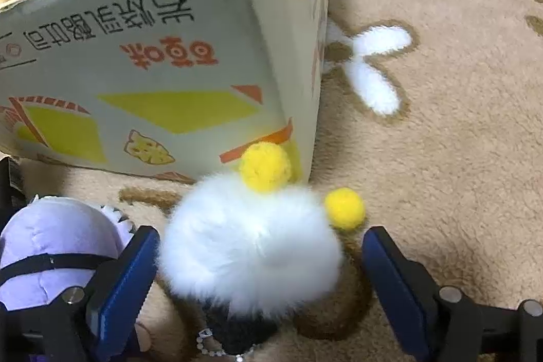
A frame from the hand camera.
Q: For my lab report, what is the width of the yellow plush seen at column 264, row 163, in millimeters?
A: 15 mm.
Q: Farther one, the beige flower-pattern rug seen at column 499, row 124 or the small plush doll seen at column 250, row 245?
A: The beige flower-pattern rug.
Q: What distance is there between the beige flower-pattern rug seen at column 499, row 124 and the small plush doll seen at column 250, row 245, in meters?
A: 0.136 m.
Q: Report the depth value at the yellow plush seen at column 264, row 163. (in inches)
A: 3.7 in.
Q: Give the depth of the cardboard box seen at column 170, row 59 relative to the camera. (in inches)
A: 2.9 in.
